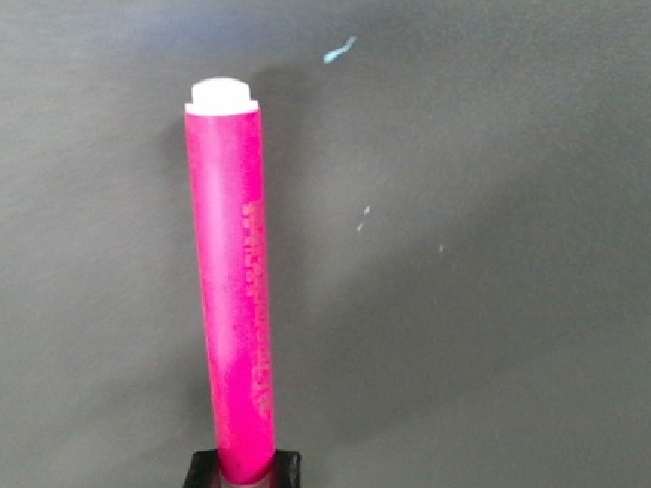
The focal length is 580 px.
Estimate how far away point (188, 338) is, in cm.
16.8
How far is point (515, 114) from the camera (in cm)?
14.8
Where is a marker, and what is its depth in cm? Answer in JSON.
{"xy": [224, 126], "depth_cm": 11.0}
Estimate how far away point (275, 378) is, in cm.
17.5
